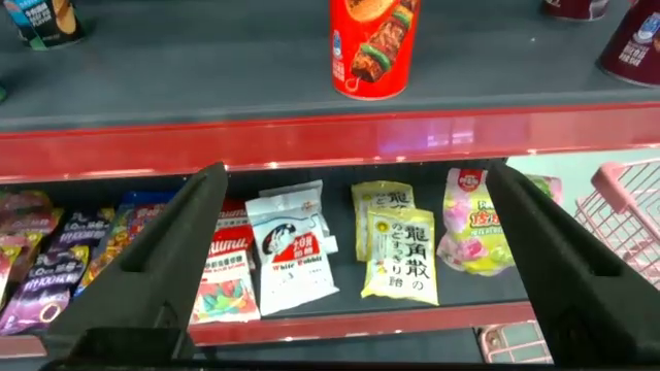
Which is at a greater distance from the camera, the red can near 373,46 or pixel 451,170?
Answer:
Pixel 451,170
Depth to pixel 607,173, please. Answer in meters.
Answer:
0.499 meters
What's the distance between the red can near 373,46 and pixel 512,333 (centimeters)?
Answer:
102.0 centimeters
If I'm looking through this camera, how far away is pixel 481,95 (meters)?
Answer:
0.272 meters
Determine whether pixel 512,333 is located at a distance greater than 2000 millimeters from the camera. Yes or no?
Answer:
No
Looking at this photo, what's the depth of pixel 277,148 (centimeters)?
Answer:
27.1 centimeters
